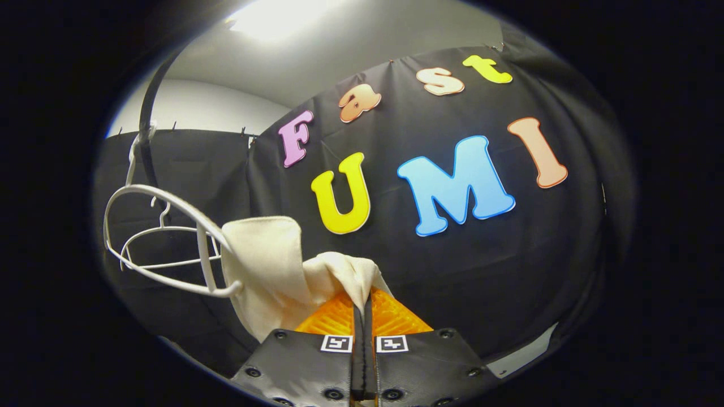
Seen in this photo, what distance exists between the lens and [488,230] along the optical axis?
18.40 inches

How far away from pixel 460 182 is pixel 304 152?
0.729 metres

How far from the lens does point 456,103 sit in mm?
503

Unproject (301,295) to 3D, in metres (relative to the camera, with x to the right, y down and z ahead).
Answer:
(-0.045, 0.072, 0.112)

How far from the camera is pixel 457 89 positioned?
49.2 centimetres

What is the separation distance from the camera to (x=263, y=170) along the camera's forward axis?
1.004 m

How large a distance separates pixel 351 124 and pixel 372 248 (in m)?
0.595

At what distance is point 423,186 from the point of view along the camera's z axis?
1.864 ft

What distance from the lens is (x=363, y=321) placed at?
87mm

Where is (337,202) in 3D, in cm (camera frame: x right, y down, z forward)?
(-10.3, -2.4, 73.3)

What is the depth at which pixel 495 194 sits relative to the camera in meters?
0.455

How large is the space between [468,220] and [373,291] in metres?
0.496

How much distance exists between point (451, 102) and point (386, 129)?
11.44 inches

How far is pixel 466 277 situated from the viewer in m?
0.490

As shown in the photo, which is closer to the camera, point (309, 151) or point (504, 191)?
point (504, 191)

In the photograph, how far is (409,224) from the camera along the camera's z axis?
0.587 m

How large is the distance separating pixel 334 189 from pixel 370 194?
0.566 ft

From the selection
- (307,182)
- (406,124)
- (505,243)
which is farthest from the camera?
(307,182)

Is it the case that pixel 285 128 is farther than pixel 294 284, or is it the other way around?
pixel 285 128

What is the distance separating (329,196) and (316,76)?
186.8 cm

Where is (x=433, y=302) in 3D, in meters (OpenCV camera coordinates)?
(0.249, 0.379, 0.528)

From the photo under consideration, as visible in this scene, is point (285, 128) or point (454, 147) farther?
point (285, 128)

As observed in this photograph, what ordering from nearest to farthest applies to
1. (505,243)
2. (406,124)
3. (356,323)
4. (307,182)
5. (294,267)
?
(356,323)
(294,267)
(505,243)
(406,124)
(307,182)
